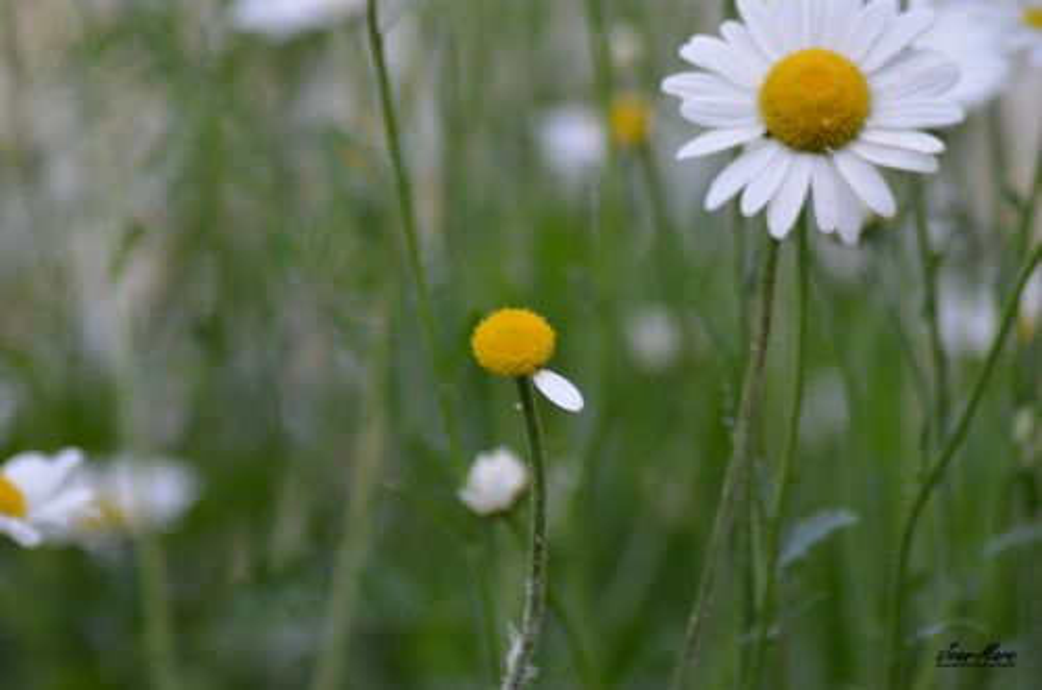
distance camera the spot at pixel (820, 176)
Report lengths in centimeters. 32.2 cm
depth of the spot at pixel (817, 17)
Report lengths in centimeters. 33.2 cm
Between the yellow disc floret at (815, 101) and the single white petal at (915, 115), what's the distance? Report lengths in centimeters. 1.4 cm
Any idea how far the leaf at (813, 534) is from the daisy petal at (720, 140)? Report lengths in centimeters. 6.8 cm
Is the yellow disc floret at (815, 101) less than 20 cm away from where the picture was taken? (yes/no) no
